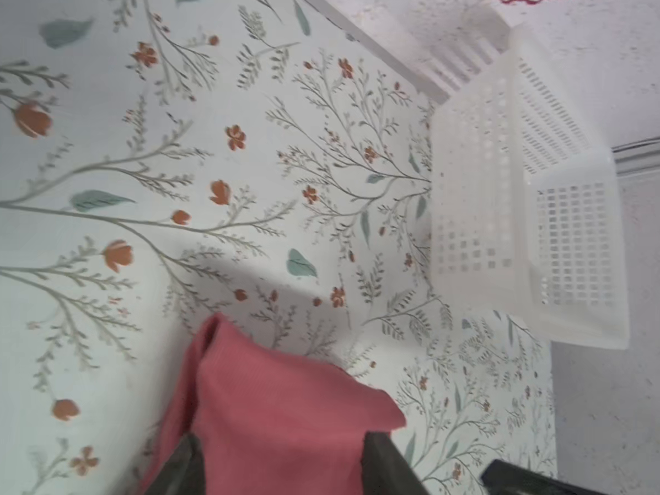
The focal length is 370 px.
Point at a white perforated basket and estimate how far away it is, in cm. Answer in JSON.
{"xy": [477, 202], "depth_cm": 33.6}
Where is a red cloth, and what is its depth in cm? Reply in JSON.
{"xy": [283, 487], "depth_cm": 22.7}
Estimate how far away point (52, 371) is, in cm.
17.9
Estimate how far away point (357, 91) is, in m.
0.346
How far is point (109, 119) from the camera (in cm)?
20.7
